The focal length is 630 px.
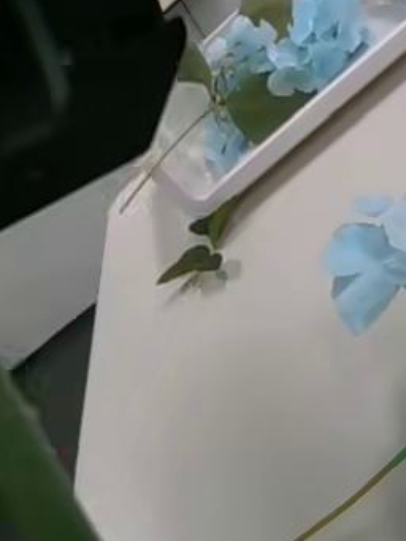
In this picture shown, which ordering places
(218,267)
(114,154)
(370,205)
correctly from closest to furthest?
1. (114,154)
2. (370,205)
3. (218,267)

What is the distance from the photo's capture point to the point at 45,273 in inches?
107.92

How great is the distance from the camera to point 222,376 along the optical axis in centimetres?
49.5

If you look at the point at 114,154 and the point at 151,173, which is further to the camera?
the point at 151,173

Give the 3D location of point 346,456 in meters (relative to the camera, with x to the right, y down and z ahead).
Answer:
(0.080, 0.103, 0.363)

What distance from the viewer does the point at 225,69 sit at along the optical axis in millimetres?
713

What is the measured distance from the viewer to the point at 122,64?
0.319ft

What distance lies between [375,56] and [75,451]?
1837 millimetres

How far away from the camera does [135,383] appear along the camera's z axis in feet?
1.909

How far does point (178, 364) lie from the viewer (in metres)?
0.552

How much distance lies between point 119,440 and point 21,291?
2362 mm

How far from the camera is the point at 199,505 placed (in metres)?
0.418

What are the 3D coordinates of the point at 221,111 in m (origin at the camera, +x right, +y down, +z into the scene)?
(0.022, -0.190, 0.734)

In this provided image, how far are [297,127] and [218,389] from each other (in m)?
0.290

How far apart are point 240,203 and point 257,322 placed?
0.681 feet

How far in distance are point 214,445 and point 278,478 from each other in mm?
72

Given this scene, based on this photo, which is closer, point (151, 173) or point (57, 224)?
point (151, 173)

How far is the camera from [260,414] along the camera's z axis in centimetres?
43.5

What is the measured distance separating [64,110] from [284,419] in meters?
0.353

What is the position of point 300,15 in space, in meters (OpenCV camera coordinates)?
(0.109, -0.286, 0.682)

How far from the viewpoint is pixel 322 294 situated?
0.476m

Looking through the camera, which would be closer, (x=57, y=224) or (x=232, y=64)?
(x=232, y=64)

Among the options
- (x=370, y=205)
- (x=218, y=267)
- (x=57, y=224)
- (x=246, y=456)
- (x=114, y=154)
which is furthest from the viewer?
(x=57, y=224)
